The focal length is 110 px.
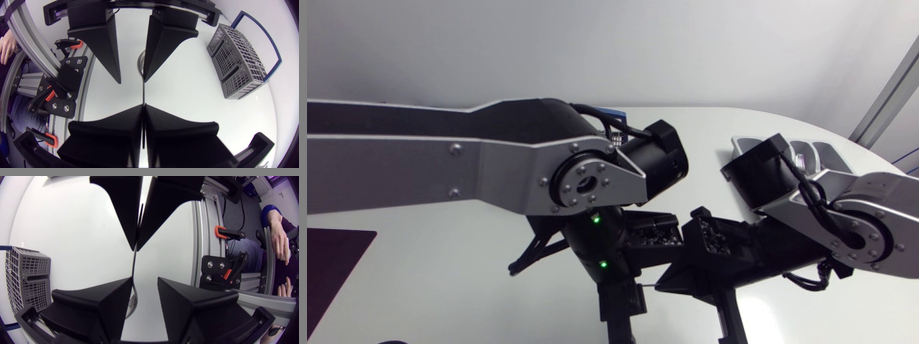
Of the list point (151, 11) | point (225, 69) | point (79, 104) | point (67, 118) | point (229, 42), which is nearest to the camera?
point (67, 118)

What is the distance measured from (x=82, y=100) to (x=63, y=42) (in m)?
0.19

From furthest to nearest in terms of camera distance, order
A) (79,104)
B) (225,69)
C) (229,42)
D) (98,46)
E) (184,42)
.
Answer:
(184,42) → (225,69) → (229,42) → (79,104) → (98,46)

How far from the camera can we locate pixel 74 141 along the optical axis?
3.3 cm

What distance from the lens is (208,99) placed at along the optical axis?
0.803 ft

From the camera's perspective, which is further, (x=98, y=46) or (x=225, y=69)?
(x=225, y=69)

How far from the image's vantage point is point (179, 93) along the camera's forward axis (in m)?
0.25

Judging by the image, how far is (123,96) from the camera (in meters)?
0.24

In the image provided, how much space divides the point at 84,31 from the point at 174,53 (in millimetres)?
296

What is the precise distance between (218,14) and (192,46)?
11.58 inches

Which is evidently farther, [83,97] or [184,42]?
[184,42]

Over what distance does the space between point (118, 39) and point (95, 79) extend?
165 millimetres

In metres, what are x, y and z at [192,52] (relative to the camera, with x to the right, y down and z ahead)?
(0.162, -0.089, 0.329)

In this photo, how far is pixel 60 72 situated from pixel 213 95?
0.37 meters

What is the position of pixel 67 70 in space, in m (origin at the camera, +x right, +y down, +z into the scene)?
(-0.157, -0.016, 0.174)

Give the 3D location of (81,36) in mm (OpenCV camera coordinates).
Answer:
(-47, -31, 63)

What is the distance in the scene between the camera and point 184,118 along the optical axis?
22.0 cm

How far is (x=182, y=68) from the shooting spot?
0.29 metres

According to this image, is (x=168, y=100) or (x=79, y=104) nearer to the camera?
(x=79, y=104)

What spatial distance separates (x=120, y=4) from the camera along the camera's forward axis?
60 millimetres

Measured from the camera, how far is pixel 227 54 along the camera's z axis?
23.6 cm

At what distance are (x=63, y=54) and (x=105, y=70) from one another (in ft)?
0.69

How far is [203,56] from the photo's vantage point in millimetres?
325
